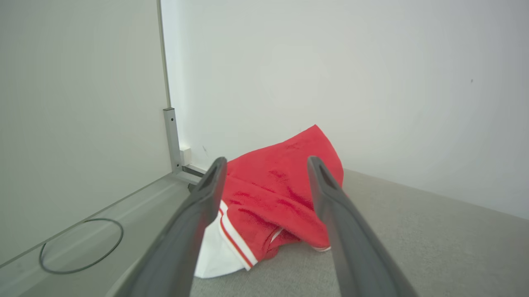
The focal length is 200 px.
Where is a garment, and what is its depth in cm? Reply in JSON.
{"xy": [267, 219], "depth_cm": 24.7}
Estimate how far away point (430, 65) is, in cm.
49.5
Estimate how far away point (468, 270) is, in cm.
23.3
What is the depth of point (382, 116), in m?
0.584
